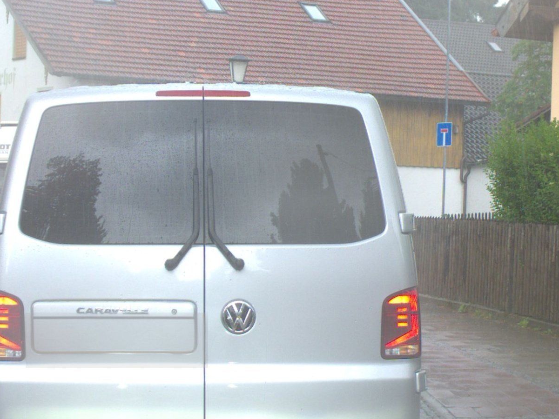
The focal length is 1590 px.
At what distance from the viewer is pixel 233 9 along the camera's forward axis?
170ft

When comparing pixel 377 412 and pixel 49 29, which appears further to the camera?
pixel 49 29

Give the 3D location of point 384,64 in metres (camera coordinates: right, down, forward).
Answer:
(3.38, -4.66, 51.63)

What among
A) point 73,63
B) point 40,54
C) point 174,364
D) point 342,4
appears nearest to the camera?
point 174,364

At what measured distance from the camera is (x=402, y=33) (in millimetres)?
54334

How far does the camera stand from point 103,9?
162ft

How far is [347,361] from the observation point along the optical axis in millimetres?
6261

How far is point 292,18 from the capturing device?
52.9 metres

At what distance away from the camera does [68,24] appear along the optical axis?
47.8 metres

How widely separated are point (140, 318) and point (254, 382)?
51 cm

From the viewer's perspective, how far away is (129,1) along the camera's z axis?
50.5 m

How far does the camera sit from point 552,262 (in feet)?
54.7

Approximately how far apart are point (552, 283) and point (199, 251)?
35.2 ft

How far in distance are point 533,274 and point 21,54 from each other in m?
35.7

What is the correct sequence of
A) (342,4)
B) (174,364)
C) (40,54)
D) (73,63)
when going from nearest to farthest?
(174,364) < (73,63) < (40,54) < (342,4)

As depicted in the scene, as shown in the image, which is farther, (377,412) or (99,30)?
(99,30)

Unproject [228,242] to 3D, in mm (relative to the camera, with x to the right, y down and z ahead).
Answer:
(-200, 127, 6285)

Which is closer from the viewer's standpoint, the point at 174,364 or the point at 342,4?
the point at 174,364

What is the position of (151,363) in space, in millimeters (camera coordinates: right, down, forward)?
(-497, 598, 6198)

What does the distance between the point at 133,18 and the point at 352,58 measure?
23.9ft

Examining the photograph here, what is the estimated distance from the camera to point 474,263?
1920 cm

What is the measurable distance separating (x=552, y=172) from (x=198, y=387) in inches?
436

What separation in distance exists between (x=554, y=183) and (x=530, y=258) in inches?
36.2
